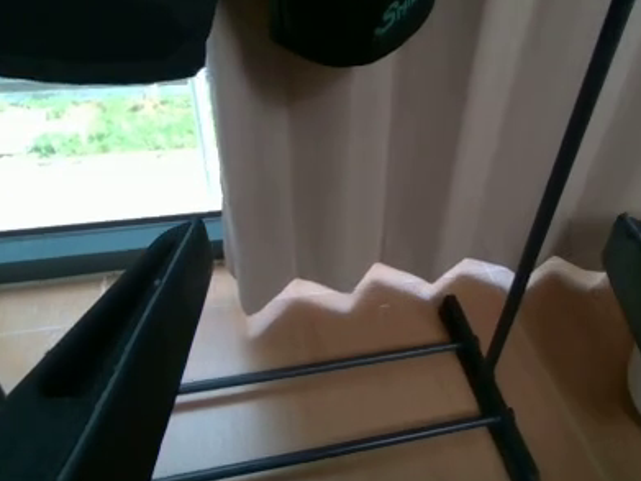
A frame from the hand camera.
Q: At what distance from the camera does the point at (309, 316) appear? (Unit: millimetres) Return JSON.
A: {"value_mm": 1167}
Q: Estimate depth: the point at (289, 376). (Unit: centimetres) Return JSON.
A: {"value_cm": 104}
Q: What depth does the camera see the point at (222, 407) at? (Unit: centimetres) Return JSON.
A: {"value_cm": 99}
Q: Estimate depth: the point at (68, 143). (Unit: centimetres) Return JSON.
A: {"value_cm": 115}
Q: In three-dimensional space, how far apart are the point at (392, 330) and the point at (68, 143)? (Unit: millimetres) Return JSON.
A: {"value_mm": 778}
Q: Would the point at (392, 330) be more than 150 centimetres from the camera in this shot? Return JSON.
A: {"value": false}
